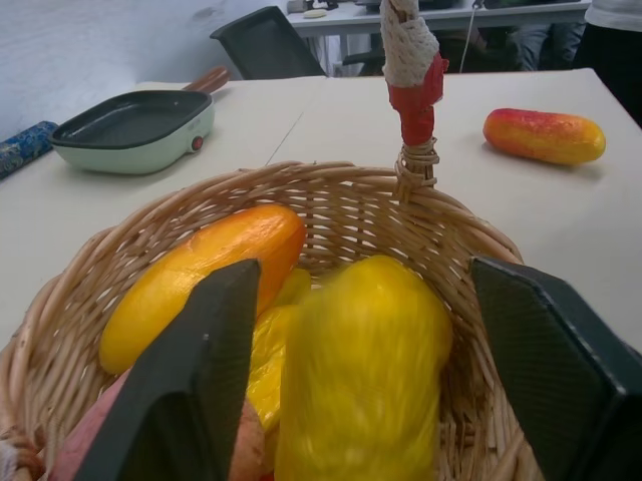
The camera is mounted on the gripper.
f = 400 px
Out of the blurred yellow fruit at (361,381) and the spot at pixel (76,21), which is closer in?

the blurred yellow fruit at (361,381)

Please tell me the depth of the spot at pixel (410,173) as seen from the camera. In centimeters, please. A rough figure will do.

about 20 cm

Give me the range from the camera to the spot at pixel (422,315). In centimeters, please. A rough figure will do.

about 15 cm

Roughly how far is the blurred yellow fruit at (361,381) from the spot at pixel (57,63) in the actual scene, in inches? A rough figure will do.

about 29 in

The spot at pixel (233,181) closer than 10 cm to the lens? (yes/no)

no

